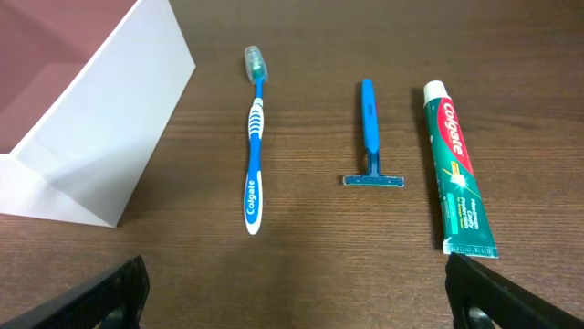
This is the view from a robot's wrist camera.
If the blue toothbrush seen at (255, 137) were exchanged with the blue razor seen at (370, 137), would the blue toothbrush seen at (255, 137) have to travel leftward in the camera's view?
no
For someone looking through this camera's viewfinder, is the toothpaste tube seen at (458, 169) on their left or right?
right
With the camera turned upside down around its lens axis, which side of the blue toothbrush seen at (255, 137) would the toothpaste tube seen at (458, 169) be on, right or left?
left
